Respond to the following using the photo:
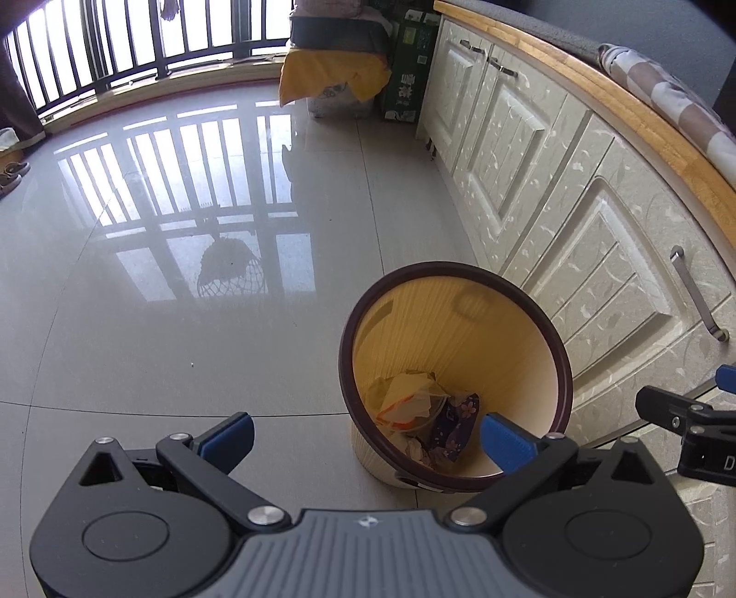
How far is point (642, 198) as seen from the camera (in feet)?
0.847

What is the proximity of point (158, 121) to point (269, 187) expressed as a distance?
32.68 inches

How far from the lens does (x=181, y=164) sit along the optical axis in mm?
858

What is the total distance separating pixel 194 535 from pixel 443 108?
998 millimetres

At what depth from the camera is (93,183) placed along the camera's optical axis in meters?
0.808

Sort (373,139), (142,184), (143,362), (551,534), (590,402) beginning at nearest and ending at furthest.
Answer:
1. (551,534)
2. (590,402)
3. (143,362)
4. (142,184)
5. (373,139)

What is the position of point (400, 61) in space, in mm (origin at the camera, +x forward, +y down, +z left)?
(852, -895, -109)

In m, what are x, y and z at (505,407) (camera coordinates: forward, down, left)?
(0.431, 0.097, -0.186)

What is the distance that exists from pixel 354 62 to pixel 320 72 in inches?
4.26

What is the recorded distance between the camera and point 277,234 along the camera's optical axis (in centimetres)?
72.8

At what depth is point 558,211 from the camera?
1.358ft

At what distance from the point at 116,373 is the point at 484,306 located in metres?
0.640

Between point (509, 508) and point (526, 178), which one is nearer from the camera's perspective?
point (509, 508)

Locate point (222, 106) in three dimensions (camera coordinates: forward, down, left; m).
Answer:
(1.087, -0.941, 0.595)

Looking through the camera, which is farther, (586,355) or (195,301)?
(195,301)

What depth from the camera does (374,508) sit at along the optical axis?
470mm

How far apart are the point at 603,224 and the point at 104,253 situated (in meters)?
1.009

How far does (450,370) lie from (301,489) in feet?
0.971

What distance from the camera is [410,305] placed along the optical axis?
412mm

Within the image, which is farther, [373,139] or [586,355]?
[373,139]

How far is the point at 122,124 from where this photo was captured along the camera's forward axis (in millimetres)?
1035

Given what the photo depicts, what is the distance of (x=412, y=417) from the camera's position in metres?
0.468

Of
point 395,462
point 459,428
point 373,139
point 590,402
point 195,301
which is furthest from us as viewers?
point 373,139
